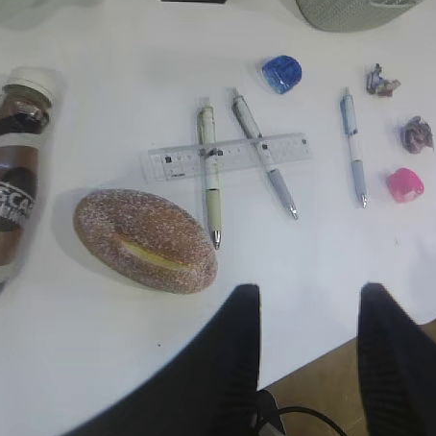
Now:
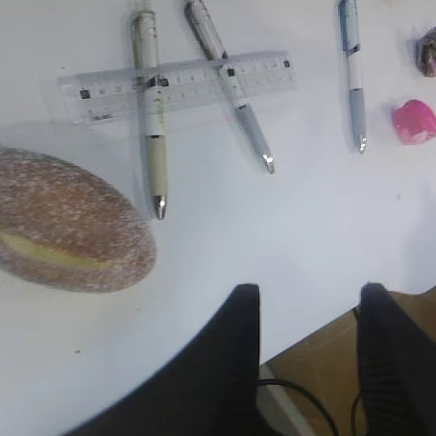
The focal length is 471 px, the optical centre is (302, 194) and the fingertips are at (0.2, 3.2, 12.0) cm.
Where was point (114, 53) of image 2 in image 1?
[185, 135]
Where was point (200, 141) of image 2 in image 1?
[243, 194]
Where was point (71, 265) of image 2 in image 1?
[166, 265]
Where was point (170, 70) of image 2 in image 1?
[223, 145]
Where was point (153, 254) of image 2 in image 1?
[215, 266]
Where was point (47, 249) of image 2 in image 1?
[151, 253]
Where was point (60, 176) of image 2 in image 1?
[162, 204]
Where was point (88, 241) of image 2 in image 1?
[178, 248]
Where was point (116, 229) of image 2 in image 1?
[195, 241]
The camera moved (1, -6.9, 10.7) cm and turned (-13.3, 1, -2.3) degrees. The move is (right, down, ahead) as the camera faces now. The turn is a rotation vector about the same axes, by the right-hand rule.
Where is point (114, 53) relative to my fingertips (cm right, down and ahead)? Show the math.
Same point in image 1: (185, 135)
Lens distortion: small
With the camera's turn undone = (185, 135) rotated by (13.3, -1, 2.3) degrees = (174, 13)
Shift in x = 174 − 114 = 60 px
Pixels from centre = 174 − 302 = -128 px
Depth = (focal length × move right − pixels from centre × move ahead) / shift = (471 × 1 − (-128) × 10.7) / 60 = (471 − (-1369.6)) / 60 = 1840.6 / 60 = 30.7 cm
Right of the camera ≈ -12.1 cm
Down from the camera ≈ -9.1 cm
Offset = (right, down, depth) − fingertips = (-12.1, -9.1, 30.7) − (0.2, 3.2, 12.0) = (-12.3, -12.3, 18.7) cm
Between the fingers? no
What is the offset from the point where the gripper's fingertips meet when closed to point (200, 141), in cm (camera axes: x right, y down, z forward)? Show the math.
Same point in image 1: (243, 194)
Lens distortion: small
With the camera's turn undone = (243, 194) rotated by (13.3, -1, 2.3) degrees = (235, 80)
Shift in y = 80 − 141 = -61 px
Pixels from centre = 80 − 194 = -114 px
Depth = (focal length × move down − pixels from centre × move ahead) / shift = (471 × (-6.9) − (-114) × 10.7) / (-61) = (-3249.9 − (-1219.8)) / (-61) = -2030.1 / (-61) = 33.3 cm
Right of the camera = (x − centre x) × depth / focal length = (200 − 302) × 33.3 / 471 = -7.2 cm
Down from the camera = (y − centre y) × depth / focal length = (141 − 194) × 33.3 / 471 = -3.7 cm
Offset = (right, down, depth) − fingertips = (-7.2, -3.7, 33.3) − (0.2, 3.2, 12.0) = (-7.4, -6.9, 21.3) cm
Between the fingers? no
